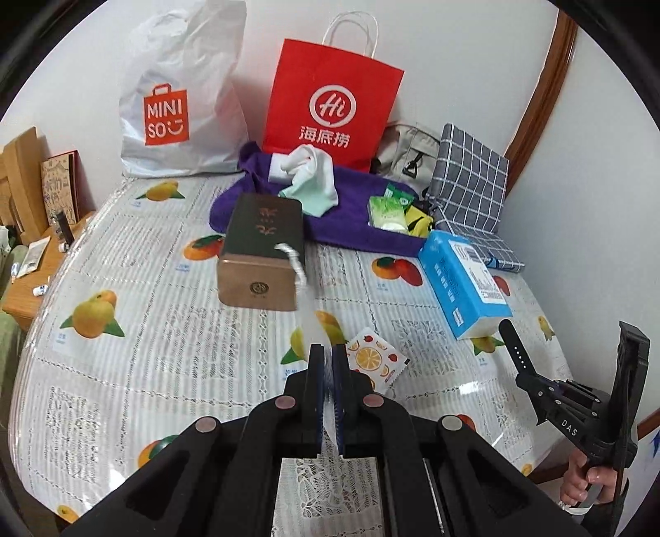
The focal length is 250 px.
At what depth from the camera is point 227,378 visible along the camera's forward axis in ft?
0.64

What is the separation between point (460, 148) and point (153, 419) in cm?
63.5

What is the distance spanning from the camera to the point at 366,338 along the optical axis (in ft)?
0.87

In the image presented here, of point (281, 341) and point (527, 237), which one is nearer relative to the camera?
point (281, 341)

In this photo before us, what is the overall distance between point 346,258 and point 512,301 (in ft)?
1.17

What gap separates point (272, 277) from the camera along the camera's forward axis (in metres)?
0.22

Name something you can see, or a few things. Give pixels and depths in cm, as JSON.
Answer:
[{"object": "fruit-print tablecloth", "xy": [136, 289], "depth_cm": 22.0}, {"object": "brown box", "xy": [262, 252], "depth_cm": 21.9}]

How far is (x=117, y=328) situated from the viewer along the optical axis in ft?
0.61

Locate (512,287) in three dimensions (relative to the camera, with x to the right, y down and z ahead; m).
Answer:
(0.401, 0.001, 0.441)

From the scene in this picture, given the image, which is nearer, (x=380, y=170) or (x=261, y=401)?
(x=261, y=401)

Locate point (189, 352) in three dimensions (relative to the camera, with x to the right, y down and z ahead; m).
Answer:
(-0.122, 0.059, 0.199)

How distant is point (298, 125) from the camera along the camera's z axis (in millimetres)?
399

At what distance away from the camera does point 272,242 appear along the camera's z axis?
9.05 inches

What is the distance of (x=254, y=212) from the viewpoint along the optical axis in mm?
254

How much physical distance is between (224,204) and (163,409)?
247mm

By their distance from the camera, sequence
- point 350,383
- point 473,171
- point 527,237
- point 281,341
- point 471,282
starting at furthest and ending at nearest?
1. point 527,237
2. point 473,171
3. point 471,282
4. point 281,341
5. point 350,383

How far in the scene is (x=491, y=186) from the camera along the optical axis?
498 millimetres

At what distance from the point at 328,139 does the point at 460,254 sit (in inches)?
12.50
